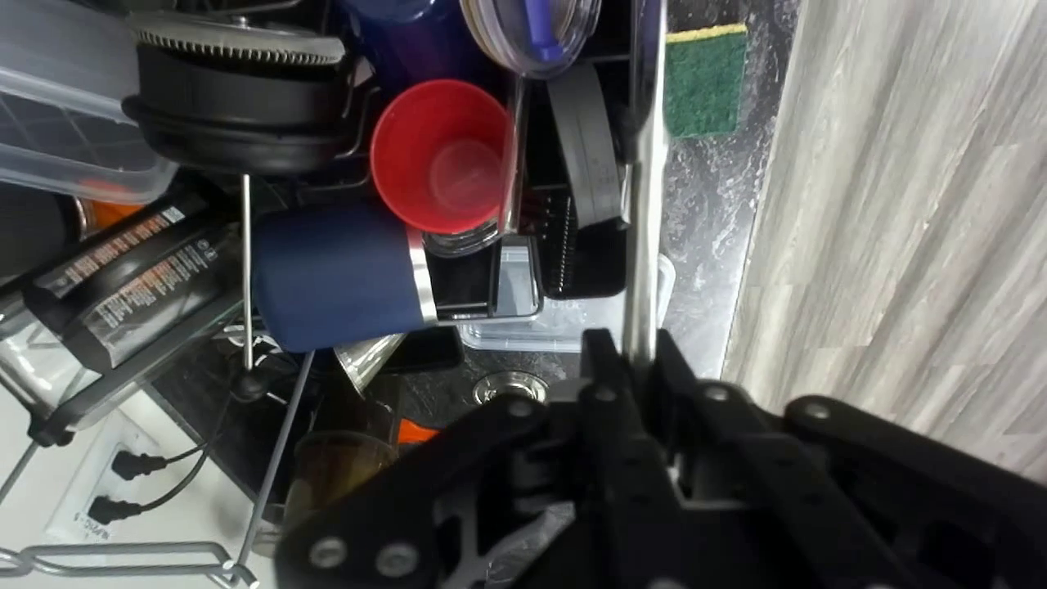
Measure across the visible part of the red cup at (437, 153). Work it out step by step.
True size ~ 7.9 cm
Opposite edges: (431, 232), (443, 79)
Size in pixels = sqrt((443 - 431)**2 + (232 - 79)**2) = 153 px
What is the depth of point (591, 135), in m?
0.269
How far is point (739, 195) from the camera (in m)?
0.539
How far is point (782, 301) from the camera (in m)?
1.944
